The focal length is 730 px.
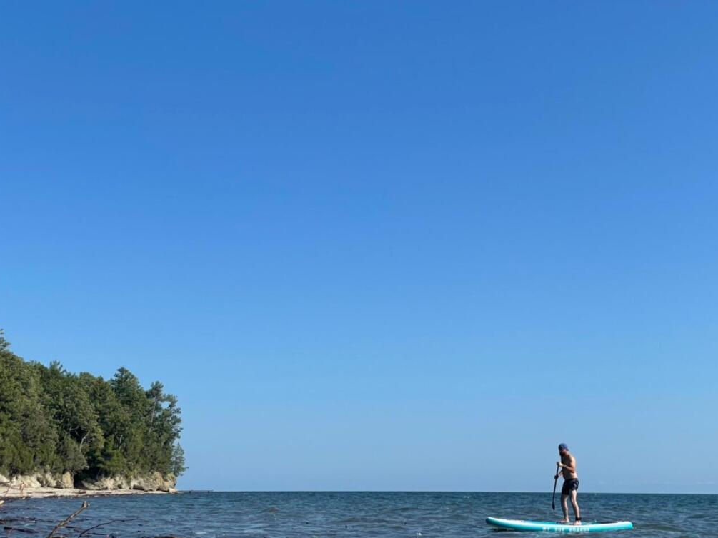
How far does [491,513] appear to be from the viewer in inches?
1907

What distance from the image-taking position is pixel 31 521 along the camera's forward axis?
3075 cm

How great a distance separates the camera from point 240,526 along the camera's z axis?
32.8 m

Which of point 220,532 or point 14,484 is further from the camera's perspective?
point 14,484

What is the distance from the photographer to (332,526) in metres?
33.6

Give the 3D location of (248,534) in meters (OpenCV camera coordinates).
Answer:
(-4.15, 10.04, 27.75)

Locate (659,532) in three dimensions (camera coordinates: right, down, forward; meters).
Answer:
(12.55, 11.01, 30.63)

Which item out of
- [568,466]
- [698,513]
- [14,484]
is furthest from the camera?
[14,484]

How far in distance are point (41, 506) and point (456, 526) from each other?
1120 inches

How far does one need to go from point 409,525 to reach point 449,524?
222 centimetres

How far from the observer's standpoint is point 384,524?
3503cm

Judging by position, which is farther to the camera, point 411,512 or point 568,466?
point 411,512

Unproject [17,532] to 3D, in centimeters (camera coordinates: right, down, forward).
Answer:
(-1191, 921, 2567)

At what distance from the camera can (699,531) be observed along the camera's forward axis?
31.7 metres

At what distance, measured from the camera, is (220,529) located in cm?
3083

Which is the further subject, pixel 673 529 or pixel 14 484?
pixel 14 484

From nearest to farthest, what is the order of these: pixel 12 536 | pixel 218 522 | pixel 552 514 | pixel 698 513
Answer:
pixel 12 536
pixel 218 522
pixel 552 514
pixel 698 513

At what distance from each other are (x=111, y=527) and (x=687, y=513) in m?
40.5

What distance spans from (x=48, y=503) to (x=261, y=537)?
3258 centimetres

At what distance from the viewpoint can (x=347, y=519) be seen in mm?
39441

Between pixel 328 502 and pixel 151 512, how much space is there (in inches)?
1479

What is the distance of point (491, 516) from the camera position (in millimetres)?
44108

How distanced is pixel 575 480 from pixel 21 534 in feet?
65.9
